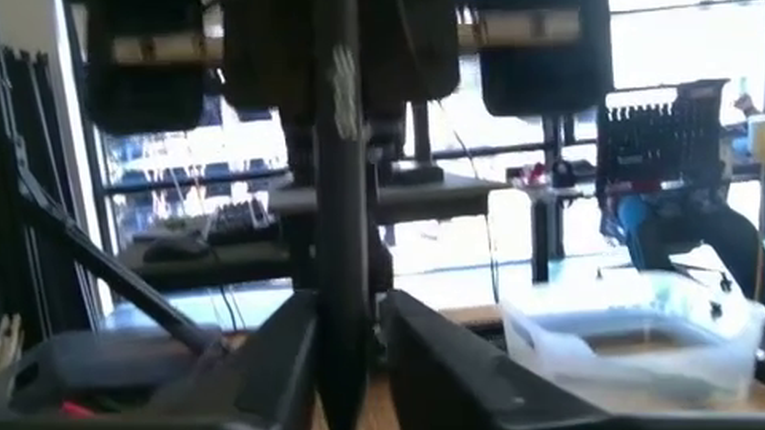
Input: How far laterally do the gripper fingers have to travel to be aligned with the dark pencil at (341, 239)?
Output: 0.4 cm to the left.
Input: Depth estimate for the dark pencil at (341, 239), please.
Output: 10.1 cm.
